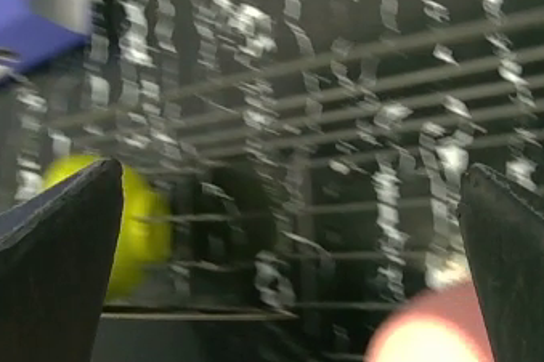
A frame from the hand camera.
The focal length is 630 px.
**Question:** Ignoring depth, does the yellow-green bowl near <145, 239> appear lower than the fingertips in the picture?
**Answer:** yep

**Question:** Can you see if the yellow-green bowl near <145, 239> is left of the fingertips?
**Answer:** yep

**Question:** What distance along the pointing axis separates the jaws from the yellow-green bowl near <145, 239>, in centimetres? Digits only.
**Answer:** 11.9

